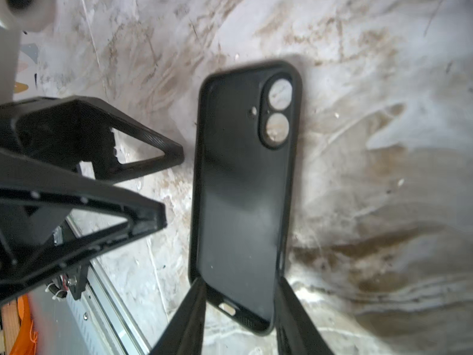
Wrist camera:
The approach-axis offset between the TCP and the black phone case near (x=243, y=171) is 2.3 inches.
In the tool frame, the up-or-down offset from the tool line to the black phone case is 1.1 inches up.
